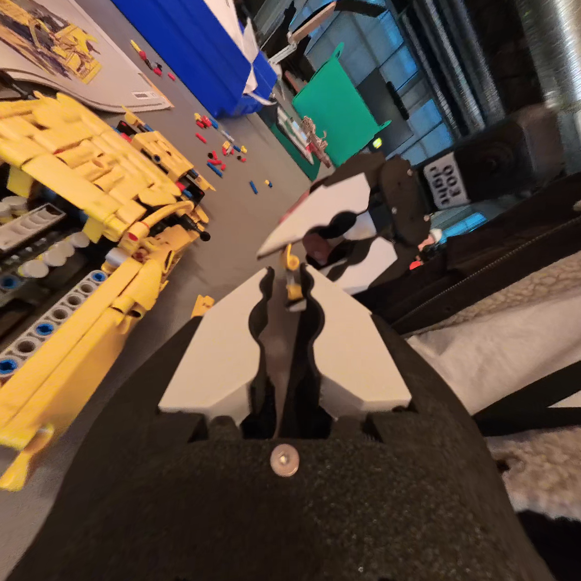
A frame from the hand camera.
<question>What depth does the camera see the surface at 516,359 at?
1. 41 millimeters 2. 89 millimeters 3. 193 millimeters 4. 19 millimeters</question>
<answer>3. 193 millimeters</answer>
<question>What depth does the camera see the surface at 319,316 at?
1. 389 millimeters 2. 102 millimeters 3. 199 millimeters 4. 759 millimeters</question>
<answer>2. 102 millimeters</answer>
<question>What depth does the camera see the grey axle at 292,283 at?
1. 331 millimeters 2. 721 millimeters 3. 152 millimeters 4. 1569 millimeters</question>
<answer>3. 152 millimeters</answer>
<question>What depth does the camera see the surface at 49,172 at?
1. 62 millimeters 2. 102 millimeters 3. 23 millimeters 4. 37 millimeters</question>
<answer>2. 102 millimeters</answer>
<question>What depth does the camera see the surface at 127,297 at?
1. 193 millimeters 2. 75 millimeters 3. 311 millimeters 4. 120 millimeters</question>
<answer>4. 120 millimeters</answer>
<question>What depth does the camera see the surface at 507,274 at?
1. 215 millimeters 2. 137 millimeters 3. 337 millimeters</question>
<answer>1. 215 millimeters</answer>
